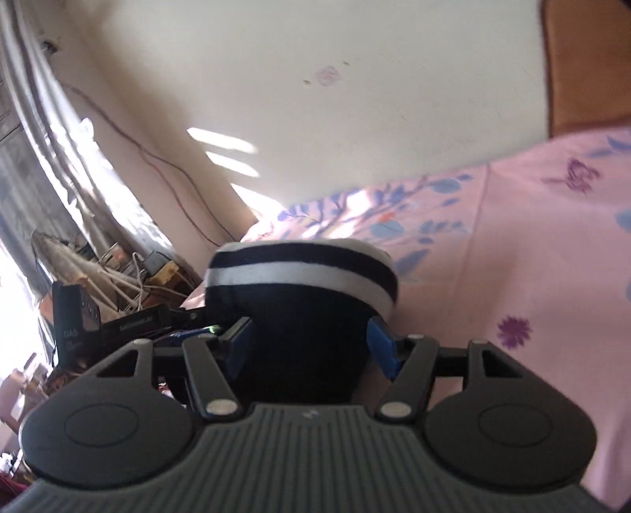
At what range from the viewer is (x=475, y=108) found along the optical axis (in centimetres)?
30.9

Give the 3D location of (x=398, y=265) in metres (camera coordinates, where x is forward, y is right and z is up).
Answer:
(0.292, 0.091, -0.012)

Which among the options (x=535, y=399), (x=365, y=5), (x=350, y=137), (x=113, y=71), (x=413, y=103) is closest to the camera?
(x=535, y=399)

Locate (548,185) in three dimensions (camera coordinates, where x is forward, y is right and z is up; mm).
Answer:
(223, 245, 69)

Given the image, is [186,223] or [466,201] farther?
[186,223]

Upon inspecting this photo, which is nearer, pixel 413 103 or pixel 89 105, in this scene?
pixel 413 103

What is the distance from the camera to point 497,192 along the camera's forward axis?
281 mm

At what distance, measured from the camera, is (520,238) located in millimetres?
207

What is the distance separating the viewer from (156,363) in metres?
0.08

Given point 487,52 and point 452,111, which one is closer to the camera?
point 487,52

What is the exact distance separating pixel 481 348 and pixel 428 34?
372 millimetres

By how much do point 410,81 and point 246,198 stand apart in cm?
47.8

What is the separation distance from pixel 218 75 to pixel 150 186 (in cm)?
39.9

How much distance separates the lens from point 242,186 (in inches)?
26.60

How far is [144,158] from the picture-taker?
2.340 ft

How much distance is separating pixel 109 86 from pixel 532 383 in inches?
40.68

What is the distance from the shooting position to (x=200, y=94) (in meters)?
0.53

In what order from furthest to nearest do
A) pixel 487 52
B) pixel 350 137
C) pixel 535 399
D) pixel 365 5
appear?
pixel 350 137
pixel 365 5
pixel 487 52
pixel 535 399

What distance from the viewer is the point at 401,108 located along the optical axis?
37.0cm

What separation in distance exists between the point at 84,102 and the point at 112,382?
3.082 feet

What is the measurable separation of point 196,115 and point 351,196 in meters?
0.40

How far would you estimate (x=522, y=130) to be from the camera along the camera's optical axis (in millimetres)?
288

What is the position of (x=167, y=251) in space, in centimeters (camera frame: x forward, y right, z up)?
(81.6, -42.5, 0.4)
